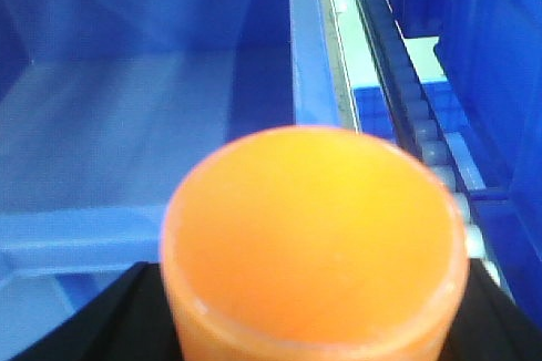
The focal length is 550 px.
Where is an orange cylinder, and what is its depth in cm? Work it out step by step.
Position in the image: (315, 264)
Opposite edges: (164, 278), (466, 278)
Size in pixels = 466 - 164 = 302 px
Real size ~ 4.2 cm
Distance = focal length * real size / size in pixels = 550 * 4.2 / 302 = 7.6 cm
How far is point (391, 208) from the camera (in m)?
0.083
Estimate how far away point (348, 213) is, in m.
0.083
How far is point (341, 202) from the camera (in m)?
0.084
